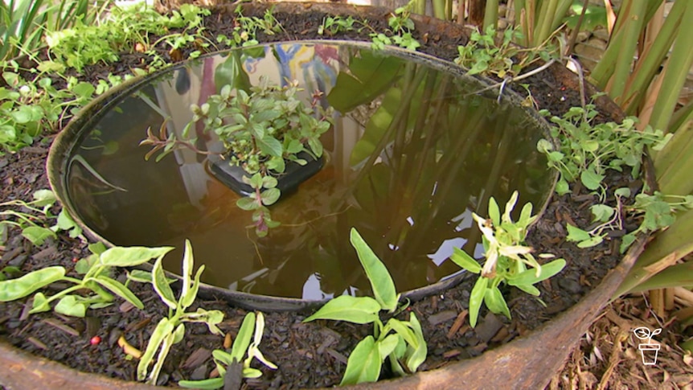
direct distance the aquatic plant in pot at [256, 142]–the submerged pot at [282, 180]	56 mm.
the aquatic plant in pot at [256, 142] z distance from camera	644 mm.
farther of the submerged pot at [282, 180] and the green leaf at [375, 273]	The submerged pot.
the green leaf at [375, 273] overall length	79 mm.
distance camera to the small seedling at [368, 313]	482 mm.
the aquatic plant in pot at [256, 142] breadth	206 mm.
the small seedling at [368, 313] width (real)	92 mm.
